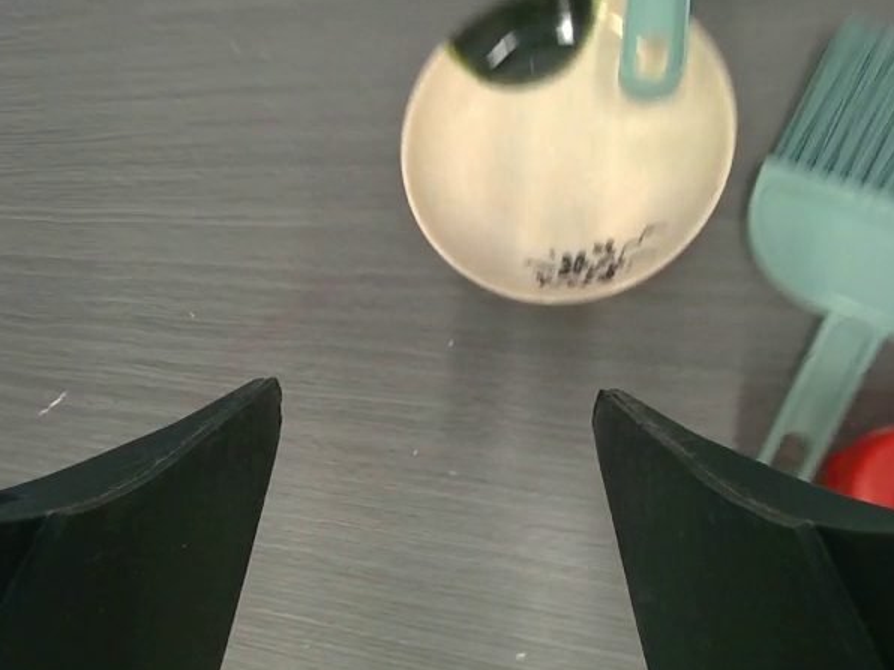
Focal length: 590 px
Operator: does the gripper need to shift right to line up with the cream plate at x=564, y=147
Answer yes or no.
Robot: yes
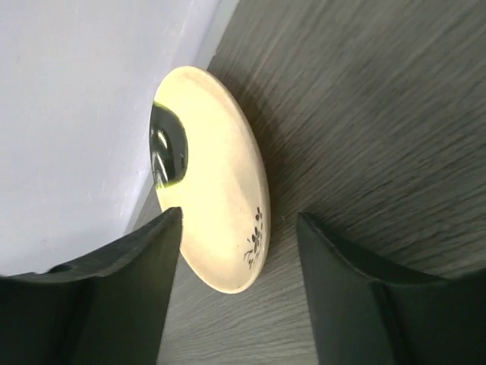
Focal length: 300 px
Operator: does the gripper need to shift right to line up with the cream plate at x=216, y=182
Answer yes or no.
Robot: no
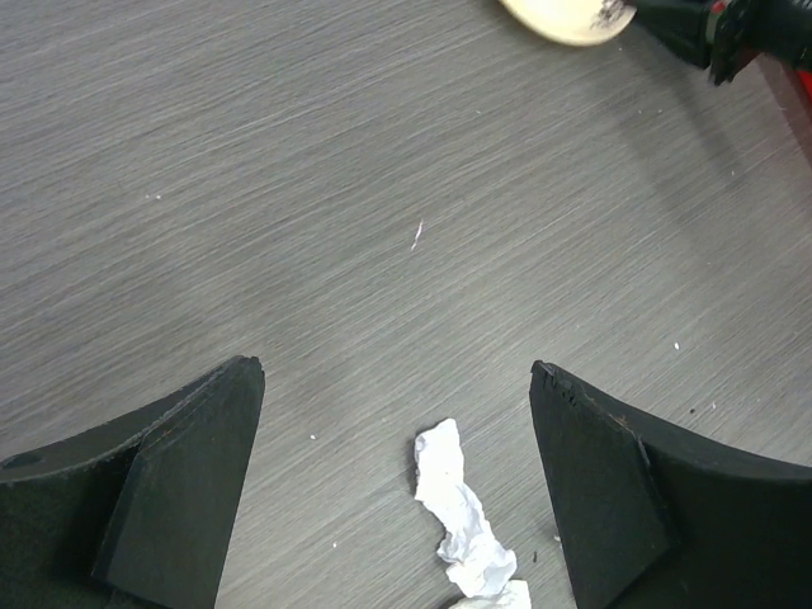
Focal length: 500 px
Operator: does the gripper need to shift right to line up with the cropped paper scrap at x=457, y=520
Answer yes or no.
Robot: yes
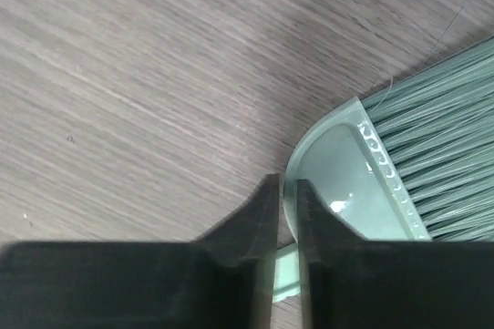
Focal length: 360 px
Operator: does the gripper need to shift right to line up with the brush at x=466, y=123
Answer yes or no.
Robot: yes
